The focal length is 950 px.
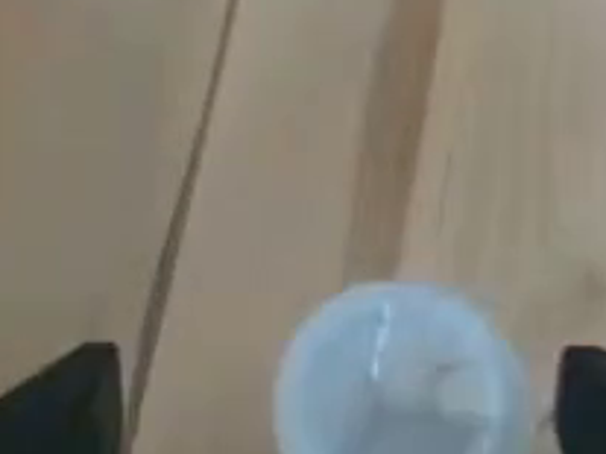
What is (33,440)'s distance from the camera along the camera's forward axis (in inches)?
3.07

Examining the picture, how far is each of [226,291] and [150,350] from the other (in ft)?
0.062

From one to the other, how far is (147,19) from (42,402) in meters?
0.137

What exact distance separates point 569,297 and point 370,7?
0.238 feet

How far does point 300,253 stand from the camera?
0.616ft

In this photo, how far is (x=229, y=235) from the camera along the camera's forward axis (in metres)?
0.191

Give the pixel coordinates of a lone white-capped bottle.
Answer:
[402,414]

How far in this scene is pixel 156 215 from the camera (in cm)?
19.5

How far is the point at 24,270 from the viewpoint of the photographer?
0.645 feet

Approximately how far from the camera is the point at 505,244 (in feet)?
0.595

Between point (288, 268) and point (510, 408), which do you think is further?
point (288, 268)

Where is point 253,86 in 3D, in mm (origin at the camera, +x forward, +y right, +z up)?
(200, -11, 30)

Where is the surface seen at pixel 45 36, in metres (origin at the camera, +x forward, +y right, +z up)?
(0.212, -0.059, 0.043)

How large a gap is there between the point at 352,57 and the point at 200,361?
70mm

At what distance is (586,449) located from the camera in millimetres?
98

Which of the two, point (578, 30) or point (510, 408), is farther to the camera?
point (578, 30)

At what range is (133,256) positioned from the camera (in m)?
0.194
